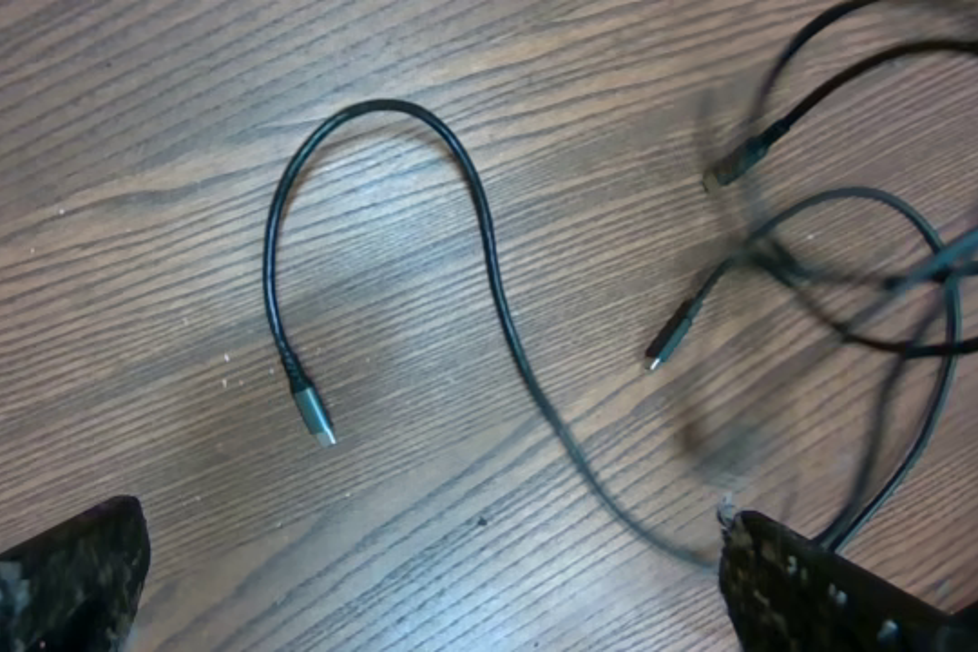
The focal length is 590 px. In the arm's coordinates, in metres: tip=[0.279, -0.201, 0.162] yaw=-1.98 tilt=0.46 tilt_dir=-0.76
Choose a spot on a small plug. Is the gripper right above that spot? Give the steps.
Small plug: at (672, 332)
Spot straight below the gripper: (376, 392)
Error right in the picture ~ 0.141 m
Error up in the picture ~ 0.027 m
Picture right, in the arm's axes = (cos(yaw), sin(yaw)) = (cos(-1.98), sin(-1.98)) = (-0.398, -0.917)
Picture up, in the arm's axes = (-sin(yaw), cos(yaw)) = (0.917, -0.398)
Move = error right * picture right + error up * picture up = 0.141 * (-0.398, -0.917) + 0.027 * (0.917, -0.398) = (-0.031, -0.140) m
Goal = tip + move = (0.279, -0.201) + (-0.031, -0.140) = (0.248, -0.341) m
Distance to move = sqrt((-0.031)**2 + (-0.140)**2) = 0.143 m
Lined up (within 0.02 m)? 0.143 >= 0.02, so no
